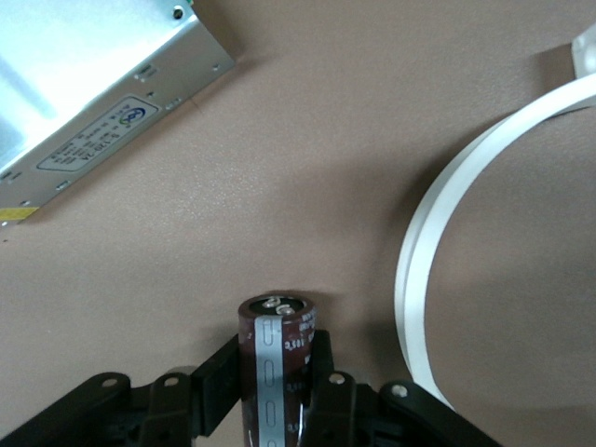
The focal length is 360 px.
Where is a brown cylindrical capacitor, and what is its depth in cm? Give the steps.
Pixel: (276, 332)
Edge pixels: (240, 371), (308, 371)
Span in the image = 308 - 240 = 68 px
Physical span ≈ 2.5 cm
Depth = focal length * physical span / span in the image = 360 * 2.5 / 68 = 13.2 cm
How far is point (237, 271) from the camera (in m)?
0.159
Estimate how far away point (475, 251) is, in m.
0.146
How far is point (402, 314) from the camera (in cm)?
13.0
